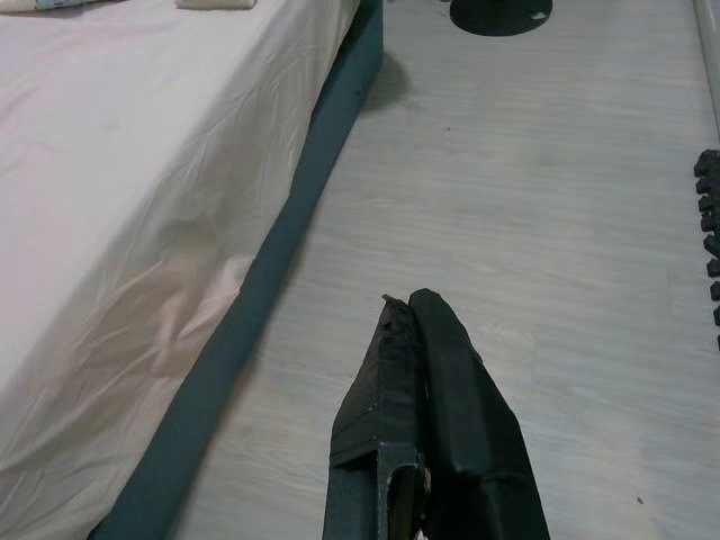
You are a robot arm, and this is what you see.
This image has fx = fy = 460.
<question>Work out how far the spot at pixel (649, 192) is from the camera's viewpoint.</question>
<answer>103.4 cm.</answer>
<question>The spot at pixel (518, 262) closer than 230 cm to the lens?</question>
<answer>Yes.</answer>
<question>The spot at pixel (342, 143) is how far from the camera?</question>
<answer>122.5 cm.</answer>
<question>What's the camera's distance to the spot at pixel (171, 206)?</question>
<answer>63.5 cm.</answer>
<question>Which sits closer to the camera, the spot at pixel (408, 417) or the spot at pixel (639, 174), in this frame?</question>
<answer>The spot at pixel (408, 417).</answer>
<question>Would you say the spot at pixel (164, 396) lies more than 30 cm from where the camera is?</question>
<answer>Yes.</answer>
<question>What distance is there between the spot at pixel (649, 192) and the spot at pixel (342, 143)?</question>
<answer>74.2 cm.</answer>
